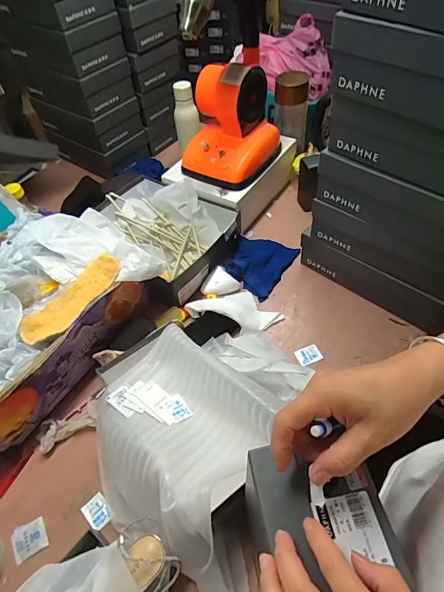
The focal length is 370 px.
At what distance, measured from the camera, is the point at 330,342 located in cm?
72.7

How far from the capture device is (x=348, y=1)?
456 millimetres

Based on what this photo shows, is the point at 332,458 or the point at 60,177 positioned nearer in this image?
the point at 332,458

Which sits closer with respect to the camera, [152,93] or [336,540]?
[336,540]

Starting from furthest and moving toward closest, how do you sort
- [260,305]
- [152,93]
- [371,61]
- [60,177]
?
[60,177], [152,93], [260,305], [371,61]

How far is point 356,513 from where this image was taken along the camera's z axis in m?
0.30

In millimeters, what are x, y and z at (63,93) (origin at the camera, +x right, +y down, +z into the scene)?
(-405, -519, 953)

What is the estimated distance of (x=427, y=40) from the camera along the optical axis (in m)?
0.41

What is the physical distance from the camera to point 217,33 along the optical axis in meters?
2.42

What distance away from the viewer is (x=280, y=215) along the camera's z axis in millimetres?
954

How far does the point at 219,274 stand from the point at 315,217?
23.5cm

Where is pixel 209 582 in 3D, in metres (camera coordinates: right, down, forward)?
(-0.017, 0.377, 0.490)

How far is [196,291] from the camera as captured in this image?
0.81 m

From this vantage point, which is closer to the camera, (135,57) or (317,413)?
(317,413)

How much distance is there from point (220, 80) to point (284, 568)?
0.83 meters

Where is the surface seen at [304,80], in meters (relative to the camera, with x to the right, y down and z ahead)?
(0.199, -0.518, 0.893)

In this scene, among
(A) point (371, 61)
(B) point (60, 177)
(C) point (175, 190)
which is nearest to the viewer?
(A) point (371, 61)

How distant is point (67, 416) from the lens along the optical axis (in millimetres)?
669

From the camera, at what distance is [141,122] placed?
107.1cm

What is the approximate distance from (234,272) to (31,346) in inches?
16.68

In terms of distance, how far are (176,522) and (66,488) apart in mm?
248

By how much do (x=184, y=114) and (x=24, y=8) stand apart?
40.7 cm

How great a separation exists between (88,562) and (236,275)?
22.03 inches
